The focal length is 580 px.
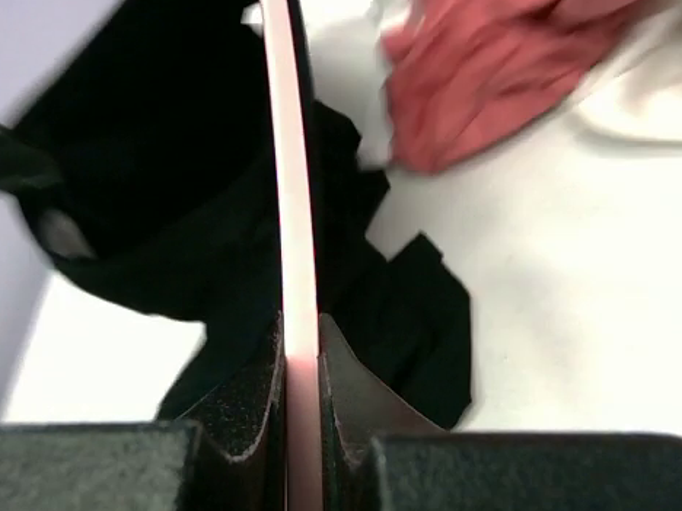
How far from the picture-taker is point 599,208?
1.206ft

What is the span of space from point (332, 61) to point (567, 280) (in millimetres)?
331

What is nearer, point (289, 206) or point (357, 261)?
point (289, 206)

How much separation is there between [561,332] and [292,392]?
0.284 m

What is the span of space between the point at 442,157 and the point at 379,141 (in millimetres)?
66

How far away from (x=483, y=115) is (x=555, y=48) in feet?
0.204

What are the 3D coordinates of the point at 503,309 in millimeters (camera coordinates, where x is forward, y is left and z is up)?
(379, -105, -35)

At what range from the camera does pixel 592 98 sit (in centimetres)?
36.0

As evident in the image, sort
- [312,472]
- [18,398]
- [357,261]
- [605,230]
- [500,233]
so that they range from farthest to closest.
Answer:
[18,398] > [357,261] > [500,233] > [605,230] > [312,472]

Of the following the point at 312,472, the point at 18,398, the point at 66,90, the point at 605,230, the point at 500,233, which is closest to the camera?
the point at 312,472

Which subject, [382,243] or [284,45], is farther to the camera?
[382,243]

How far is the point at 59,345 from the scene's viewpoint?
2.226ft

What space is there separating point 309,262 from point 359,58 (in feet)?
1.548

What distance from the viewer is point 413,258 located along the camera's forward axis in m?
0.424

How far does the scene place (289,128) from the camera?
5.20 inches

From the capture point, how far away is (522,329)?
36.8cm

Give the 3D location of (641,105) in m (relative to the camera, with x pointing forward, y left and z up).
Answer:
(0.355, -0.183, 0.091)

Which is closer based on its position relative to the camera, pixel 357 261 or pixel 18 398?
pixel 357 261

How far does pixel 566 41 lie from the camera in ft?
1.259

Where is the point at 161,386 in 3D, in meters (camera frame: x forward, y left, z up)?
(0.543, 0.173, -0.126)

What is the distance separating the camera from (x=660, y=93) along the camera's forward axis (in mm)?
353

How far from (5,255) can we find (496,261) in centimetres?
67.5

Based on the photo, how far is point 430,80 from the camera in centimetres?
45.5
